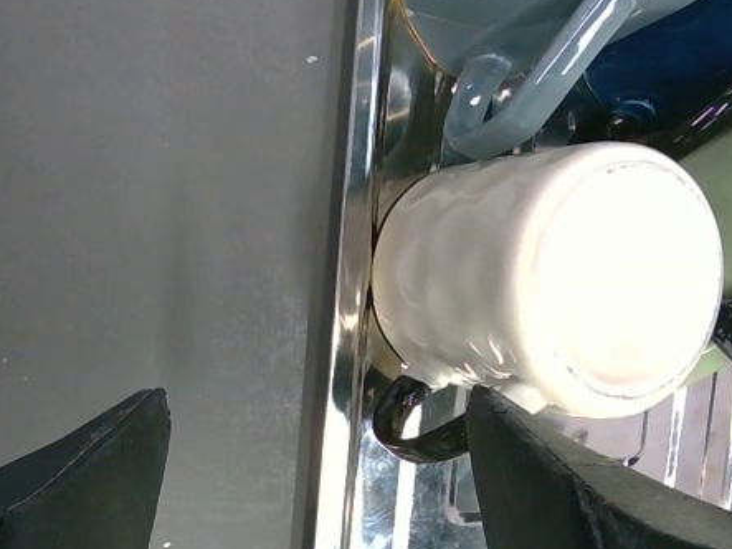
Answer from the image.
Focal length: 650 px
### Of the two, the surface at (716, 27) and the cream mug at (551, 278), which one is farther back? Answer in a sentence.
Of the surface at (716, 27) and the cream mug at (551, 278), the one with the larger depth is the surface at (716, 27).

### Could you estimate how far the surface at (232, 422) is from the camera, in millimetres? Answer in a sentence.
The camera sees the surface at (232, 422) at a depth of 232 mm.

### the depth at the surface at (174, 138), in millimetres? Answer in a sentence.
Measured from the camera, the surface at (174, 138) is 221 mm away.

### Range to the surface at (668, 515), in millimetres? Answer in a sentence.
The z-distance from the camera to the surface at (668, 515) is 77 mm.

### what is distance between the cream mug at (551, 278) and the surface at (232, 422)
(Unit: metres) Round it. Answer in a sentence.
In the real scene, the cream mug at (551, 278) and the surface at (232, 422) are separated by 0.12 m, point to point.

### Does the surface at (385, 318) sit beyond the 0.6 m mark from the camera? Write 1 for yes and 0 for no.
0

